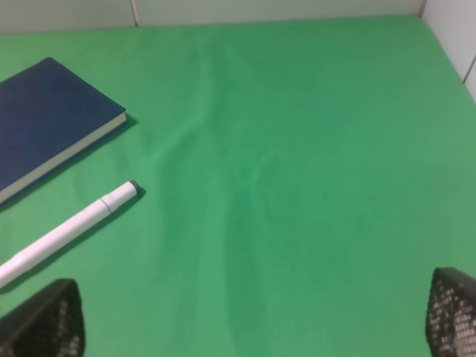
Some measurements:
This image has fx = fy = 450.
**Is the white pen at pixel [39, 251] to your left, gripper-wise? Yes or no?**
Yes

